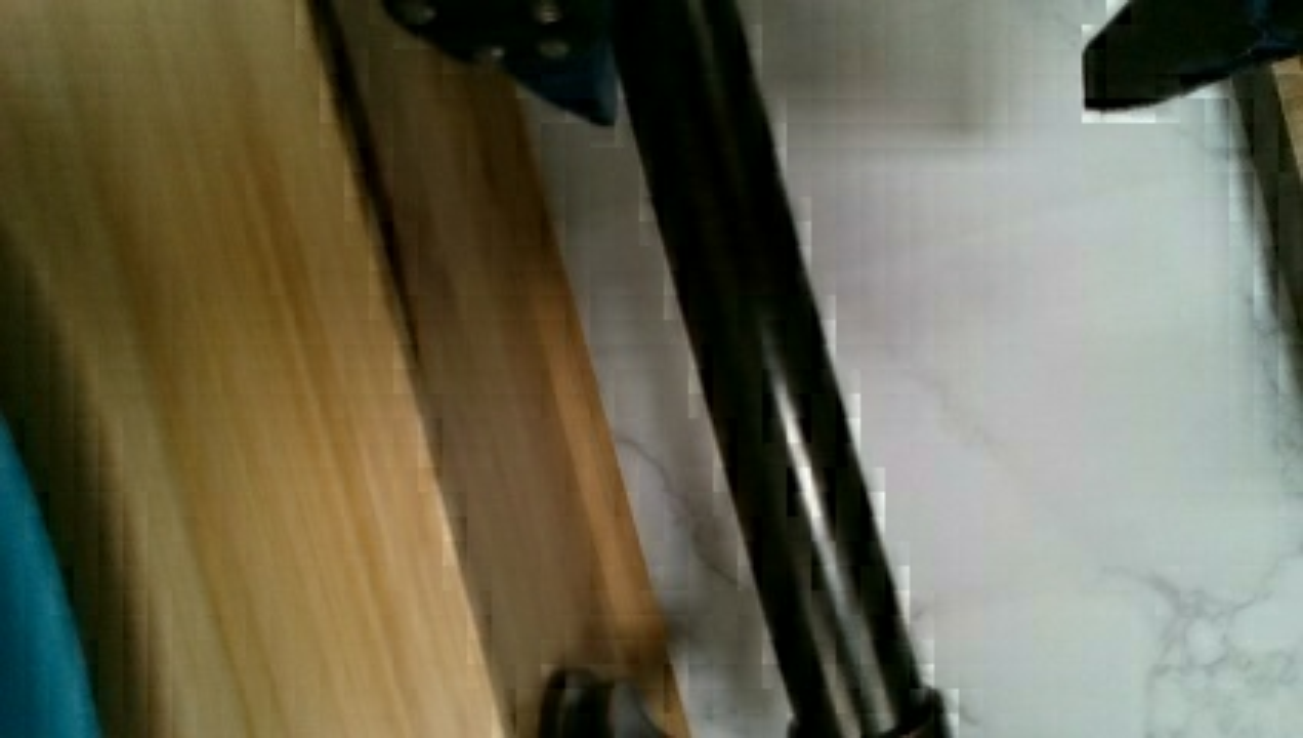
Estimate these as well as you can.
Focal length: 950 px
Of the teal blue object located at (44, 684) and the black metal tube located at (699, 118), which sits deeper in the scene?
the black metal tube
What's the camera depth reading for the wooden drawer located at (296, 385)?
11.1 cm
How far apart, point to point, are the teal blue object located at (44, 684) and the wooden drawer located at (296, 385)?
3.8 cm
